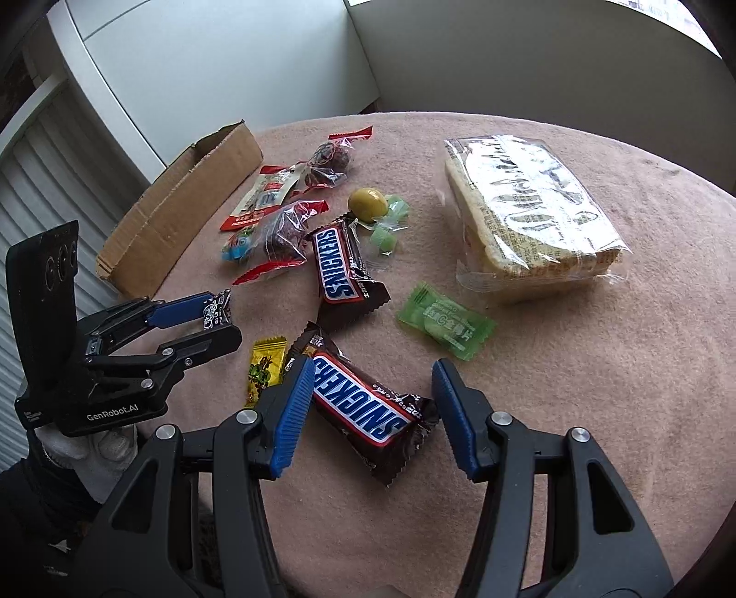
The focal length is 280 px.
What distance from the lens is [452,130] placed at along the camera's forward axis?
0.243 meters

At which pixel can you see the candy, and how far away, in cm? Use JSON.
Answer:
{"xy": [217, 309], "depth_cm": 18.8}

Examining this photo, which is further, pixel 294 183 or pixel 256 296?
pixel 294 183

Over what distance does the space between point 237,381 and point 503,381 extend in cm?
15.0

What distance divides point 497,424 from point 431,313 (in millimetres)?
75

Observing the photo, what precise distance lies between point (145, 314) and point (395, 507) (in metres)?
0.208

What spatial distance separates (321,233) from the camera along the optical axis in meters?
0.180

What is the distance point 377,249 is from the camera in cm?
18.3

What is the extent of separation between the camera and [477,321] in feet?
0.426

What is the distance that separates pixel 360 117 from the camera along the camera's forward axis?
32.3 centimetres

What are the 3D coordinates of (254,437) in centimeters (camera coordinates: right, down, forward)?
(-3.3, 4.3, 7.0)

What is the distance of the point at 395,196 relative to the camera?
8.12 inches

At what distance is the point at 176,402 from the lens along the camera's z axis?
0.524ft

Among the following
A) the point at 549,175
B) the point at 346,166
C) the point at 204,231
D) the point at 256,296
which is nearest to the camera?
the point at 549,175

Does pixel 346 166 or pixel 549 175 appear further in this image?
pixel 346 166

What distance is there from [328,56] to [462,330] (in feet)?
2.393

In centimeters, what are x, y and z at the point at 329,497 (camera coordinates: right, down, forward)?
(-1.8, 9.7, 10.6)

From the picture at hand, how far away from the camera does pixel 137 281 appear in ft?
0.734
